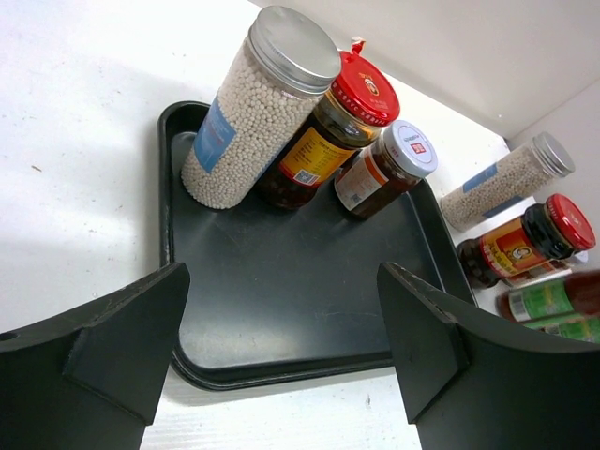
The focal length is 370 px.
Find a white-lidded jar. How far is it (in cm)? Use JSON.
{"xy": [286, 65], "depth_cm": 19.8}
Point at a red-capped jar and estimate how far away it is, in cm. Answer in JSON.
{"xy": [361, 103], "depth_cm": 24.7}
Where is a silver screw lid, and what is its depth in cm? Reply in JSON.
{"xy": [292, 47], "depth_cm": 20.4}
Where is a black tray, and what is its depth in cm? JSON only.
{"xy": [282, 308], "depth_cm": 29.7}
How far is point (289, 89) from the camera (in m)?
0.209
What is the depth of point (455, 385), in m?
0.079
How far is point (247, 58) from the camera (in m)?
0.211
